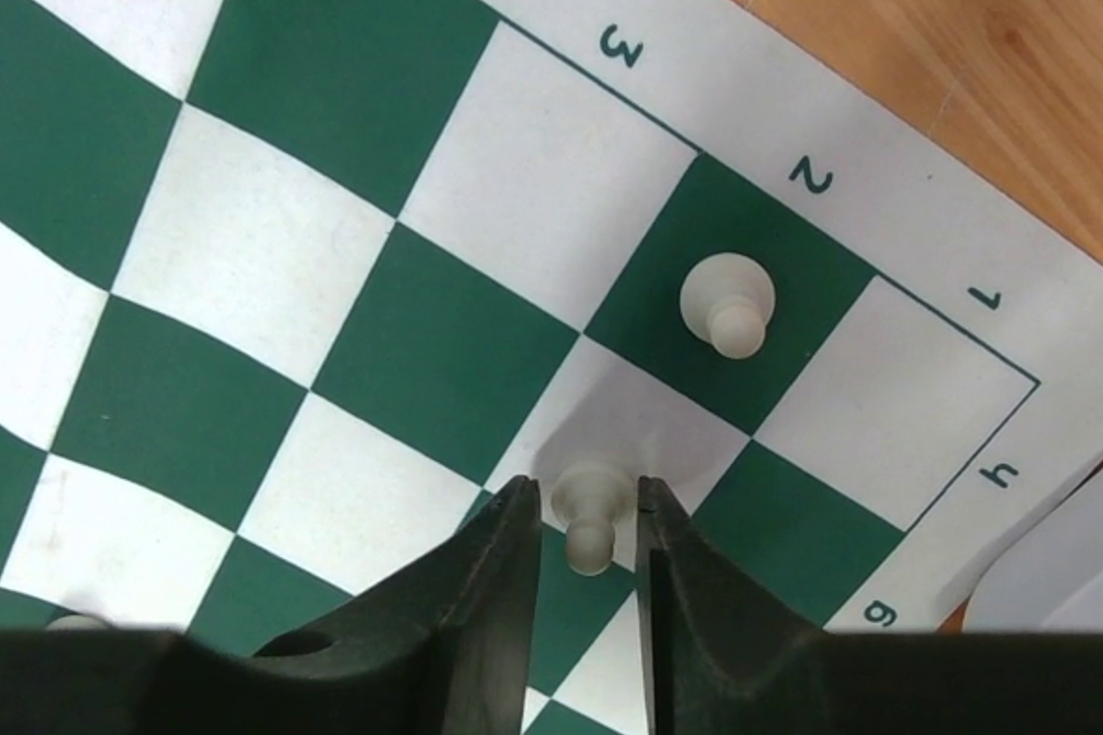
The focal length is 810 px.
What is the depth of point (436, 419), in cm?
15.0
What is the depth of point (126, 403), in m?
0.150
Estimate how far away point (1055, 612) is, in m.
0.140
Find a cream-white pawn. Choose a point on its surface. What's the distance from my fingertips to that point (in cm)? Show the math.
Where the fingertips would meet: pixel (586, 496), depth: about 14.9 cm
Cream-white pawn: pixel (589, 507), depth: about 14.7 cm
Ahead = object depth - fingertip depth = 14.7 - 14.9 = -0.2 cm
Right of the fingertips: about 0.1 cm
Down from the fingertips: about 0.2 cm
Total distance = sqrt(ahead^2 + right^2 + down^2) = sqrt((-0.2)^2 + 0.1^2 + 0.2^2) = 0.3 cm
